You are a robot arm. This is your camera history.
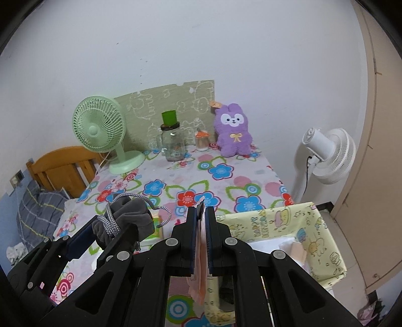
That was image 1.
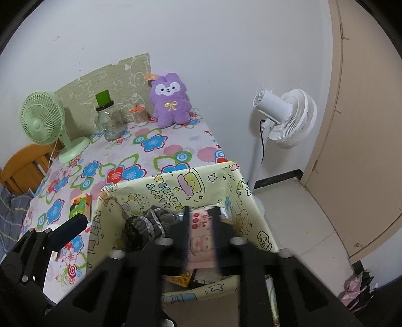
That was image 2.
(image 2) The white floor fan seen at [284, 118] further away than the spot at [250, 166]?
no
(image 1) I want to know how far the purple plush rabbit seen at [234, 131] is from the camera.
0.546 m from the camera.
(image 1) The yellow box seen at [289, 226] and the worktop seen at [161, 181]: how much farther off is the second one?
Close to 0.251 m.
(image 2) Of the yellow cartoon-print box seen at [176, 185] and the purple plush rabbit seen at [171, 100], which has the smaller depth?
The yellow cartoon-print box is closer.
